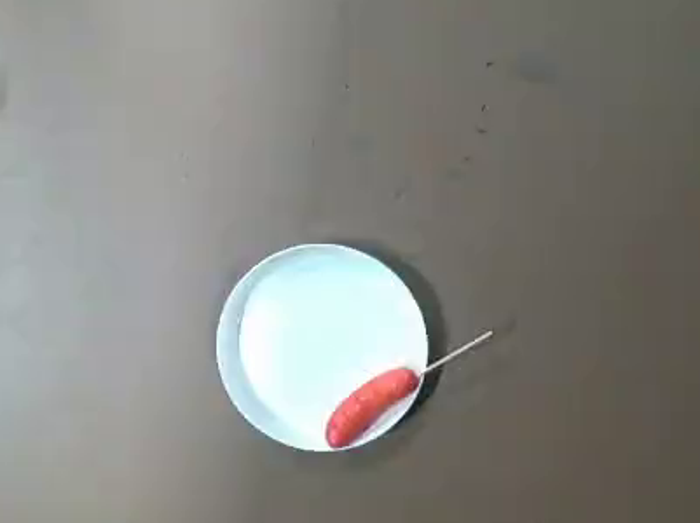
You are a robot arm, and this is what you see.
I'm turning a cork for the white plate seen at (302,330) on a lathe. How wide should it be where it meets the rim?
17.1 centimeters
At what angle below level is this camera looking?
84°
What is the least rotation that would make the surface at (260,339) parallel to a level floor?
2°
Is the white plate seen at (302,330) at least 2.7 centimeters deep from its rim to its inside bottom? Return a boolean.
false
